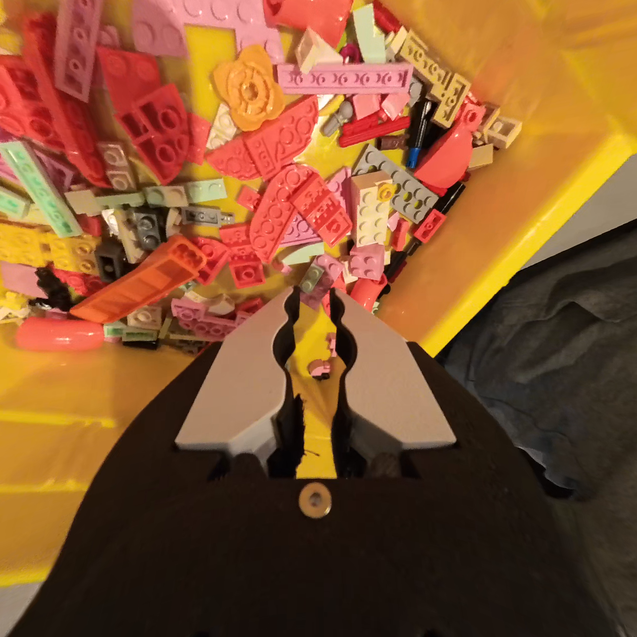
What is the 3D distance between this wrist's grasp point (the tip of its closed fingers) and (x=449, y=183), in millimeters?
86

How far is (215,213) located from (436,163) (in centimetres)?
10.2

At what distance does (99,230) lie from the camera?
114 mm

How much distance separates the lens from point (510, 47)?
0.268 ft

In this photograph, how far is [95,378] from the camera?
134mm

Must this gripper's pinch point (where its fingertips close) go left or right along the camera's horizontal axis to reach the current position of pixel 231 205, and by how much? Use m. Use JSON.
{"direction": "left", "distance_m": 0.040}

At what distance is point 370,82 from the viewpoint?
99mm

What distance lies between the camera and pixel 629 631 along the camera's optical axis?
152mm

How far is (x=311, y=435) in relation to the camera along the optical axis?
0.172 m

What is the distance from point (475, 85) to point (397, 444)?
5.34 inches

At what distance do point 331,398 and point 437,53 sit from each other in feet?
0.612

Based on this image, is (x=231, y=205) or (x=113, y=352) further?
(x=113, y=352)

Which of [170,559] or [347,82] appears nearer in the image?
[170,559]

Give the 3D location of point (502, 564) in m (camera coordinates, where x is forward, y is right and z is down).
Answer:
(0.043, 0.030, 0.039)

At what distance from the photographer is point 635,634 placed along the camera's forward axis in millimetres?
150

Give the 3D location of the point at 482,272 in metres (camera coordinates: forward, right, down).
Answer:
(0.121, 0.074, -0.021)

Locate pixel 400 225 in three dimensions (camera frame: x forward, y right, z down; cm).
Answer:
(14.2, 4.4, -4.9)

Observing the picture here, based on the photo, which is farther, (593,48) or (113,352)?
(113,352)

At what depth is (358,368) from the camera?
0.085 metres

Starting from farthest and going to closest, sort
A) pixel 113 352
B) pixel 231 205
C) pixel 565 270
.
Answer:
pixel 565 270 → pixel 113 352 → pixel 231 205

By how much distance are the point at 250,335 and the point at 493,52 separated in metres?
0.124

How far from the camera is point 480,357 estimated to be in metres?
0.345

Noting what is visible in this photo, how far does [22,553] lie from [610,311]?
390mm

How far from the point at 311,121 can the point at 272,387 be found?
10.3cm

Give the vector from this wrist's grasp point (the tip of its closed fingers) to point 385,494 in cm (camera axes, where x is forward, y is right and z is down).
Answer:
(-10.1, 1.3, 4.9)

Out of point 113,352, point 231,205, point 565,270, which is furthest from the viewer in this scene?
point 565,270

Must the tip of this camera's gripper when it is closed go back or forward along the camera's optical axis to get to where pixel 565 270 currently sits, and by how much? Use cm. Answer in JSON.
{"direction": "forward", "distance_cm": 11.0}
